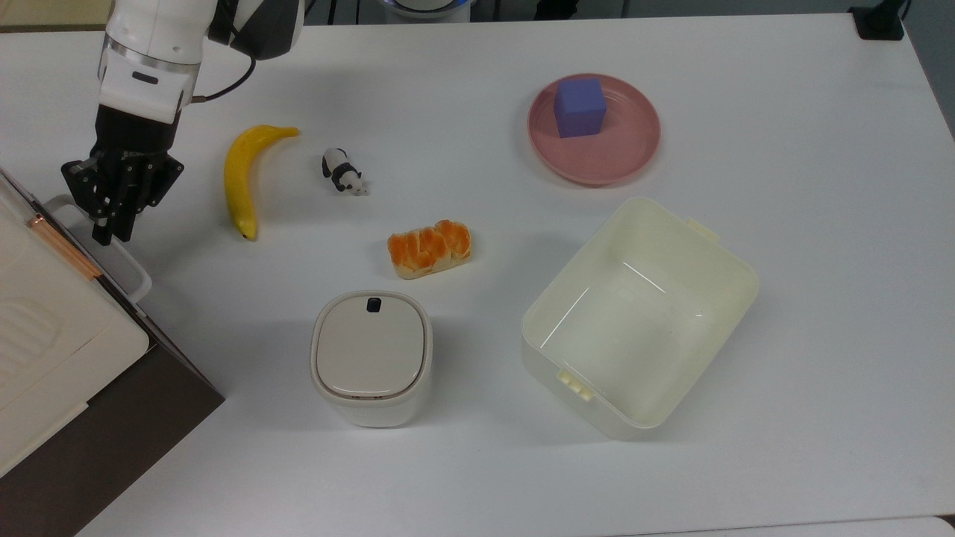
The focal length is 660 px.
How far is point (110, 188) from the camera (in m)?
0.706
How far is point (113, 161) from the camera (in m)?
0.672
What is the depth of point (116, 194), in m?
0.695
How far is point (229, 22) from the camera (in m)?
0.692
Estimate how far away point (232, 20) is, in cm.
69.2
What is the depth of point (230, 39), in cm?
71.5
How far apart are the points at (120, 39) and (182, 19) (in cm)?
6.0
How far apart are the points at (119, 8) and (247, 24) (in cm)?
12.5
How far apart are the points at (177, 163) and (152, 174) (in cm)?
4.3
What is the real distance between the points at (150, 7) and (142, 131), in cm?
12.2
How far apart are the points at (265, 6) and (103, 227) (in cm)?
29.4
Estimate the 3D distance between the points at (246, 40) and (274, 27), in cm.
3.6
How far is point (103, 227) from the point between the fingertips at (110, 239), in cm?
3.1
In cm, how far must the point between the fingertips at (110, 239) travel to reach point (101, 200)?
5.3
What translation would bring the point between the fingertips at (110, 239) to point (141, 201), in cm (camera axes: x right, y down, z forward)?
3.9, -4.1, -0.9
